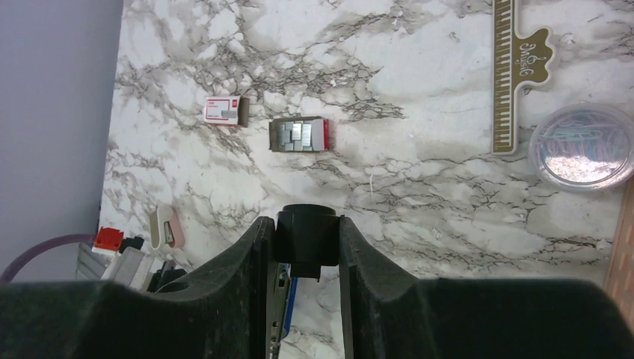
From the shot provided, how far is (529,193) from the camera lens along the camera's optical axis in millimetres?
269

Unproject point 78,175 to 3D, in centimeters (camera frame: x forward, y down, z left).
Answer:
(63.7, -1.2, 47.8)

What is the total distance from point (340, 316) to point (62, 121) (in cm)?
60.6

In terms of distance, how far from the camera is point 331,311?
0.372 meters

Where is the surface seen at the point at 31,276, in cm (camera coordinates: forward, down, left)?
(62.4, 18.4, 56.0)

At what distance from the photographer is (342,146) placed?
35.8 centimetres

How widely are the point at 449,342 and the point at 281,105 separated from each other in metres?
0.388

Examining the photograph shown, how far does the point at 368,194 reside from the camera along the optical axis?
34.3 centimetres

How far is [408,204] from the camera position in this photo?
1.057 ft

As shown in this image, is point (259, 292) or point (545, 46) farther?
point (545, 46)

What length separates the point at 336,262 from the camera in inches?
5.33

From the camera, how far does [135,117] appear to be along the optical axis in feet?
1.842

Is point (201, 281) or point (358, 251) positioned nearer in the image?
point (201, 281)

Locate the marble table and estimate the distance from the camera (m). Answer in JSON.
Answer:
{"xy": [419, 187], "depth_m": 0.316}

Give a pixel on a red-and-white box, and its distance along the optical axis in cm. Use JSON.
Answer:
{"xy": [225, 111], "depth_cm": 42.6}

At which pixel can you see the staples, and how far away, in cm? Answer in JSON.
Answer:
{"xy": [297, 135], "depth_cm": 37.4}

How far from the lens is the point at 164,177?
0.524m

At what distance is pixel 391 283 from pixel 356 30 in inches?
12.95

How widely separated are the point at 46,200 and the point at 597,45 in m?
0.823

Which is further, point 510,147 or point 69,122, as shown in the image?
point 69,122
